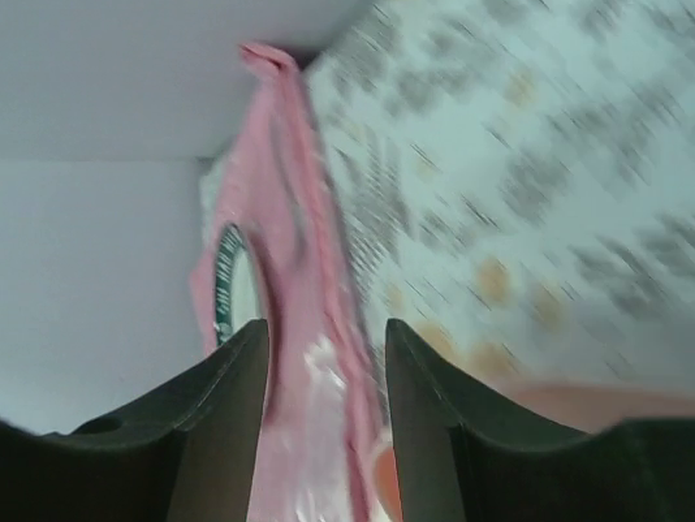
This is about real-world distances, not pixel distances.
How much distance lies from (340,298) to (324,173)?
8.5cm

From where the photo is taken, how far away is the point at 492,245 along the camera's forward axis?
195 millimetres

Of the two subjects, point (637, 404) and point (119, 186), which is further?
point (119, 186)

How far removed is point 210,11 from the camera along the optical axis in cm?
31.7

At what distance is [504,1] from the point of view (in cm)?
18.2

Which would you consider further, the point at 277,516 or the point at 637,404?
the point at 277,516

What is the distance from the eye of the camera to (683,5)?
12.8 centimetres

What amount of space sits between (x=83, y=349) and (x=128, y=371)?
72mm

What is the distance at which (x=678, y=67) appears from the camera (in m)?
0.13

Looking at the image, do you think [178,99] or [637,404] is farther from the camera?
[178,99]

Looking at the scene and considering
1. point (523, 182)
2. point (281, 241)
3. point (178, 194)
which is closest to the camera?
point (523, 182)

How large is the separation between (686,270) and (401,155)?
14.4 centimetres

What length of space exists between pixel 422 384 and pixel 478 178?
0.407ft

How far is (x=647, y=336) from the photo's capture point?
140 millimetres

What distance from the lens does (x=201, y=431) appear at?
0.246 feet

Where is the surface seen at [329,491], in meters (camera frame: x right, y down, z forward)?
(-0.011, 0.140, 0.308)

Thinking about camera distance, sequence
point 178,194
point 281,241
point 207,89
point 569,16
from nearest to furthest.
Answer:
point 569,16, point 281,241, point 207,89, point 178,194

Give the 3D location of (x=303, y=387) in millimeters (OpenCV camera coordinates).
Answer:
(-32, 93, 375)

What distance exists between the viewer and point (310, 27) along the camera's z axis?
1.114 feet

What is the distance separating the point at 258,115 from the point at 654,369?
376 millimetres

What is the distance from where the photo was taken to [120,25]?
0.33m

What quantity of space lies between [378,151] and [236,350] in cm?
18.0

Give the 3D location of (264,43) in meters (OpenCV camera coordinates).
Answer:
(-0.060, -0.157, 0.367)
